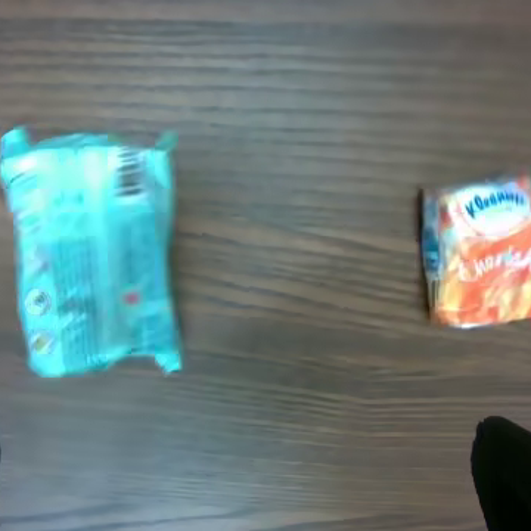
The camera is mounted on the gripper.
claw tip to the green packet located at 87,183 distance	6.1 inches
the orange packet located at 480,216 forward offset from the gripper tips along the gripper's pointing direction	6.2 inches
